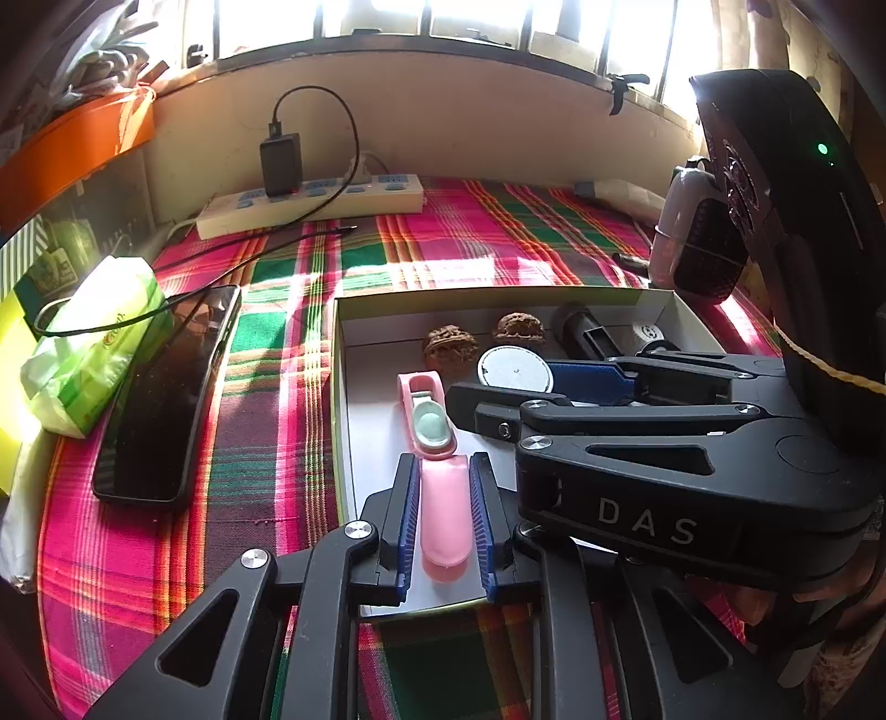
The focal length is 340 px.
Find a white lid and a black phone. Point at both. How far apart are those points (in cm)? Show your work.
White lid: at (505, 366), depth: about 14.6 cm
Black phone: at (158, 376), depth: about 15.1 cm
Difference across the image: about 19.7 cm
Depth difference = 15.1 - 14.6 = 0.5 cm
Total distance = sqrt(difference across the image^2 + depth difference^2) = sqrt(19.7^2 + 0.5^2) = 19.7 cm
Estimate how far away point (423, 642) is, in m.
0.098
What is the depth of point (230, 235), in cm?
28.8
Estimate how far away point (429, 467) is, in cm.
12.3
